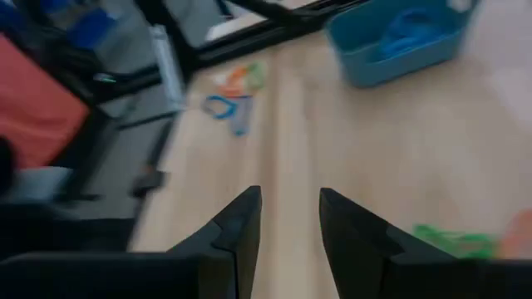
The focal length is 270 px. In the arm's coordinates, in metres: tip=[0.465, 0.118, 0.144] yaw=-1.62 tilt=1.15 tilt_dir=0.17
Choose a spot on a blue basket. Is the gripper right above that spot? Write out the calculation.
Blue basket: at (355, 28)
Spot straight below the gripper: (364, 289)
Error right in the image ≈ 0.069 m (as if seen from straight overhead; perspective puts the point's pixel left of the landing spot)
Error up in the image ≈ 0.310 m
Image right, in the arm's axes = (cos(yaw), sin(yaw)) = (cos(-1.62), sin(-1.62)) = (-0.049, -0.999)
Image up, in the arm's axes = (-sin(yaw), cos(yaw)) = (0.999, -0.049)
Move = error right × image right + error up × image up = 0.069 × (-0.049, -0.999) + 0.310 × (0.999, -0.049) = (0.306, -0.084) m
Goal = tip + move = (0.465, 0.118) + (0.306, -0.084) = (0.771, 0.034) m
Distance to move = √(0.306² + (-0.084)²) = 0.317 m
Lined up (within 0.02 m)? 0.317 ≥ 0.02, so no
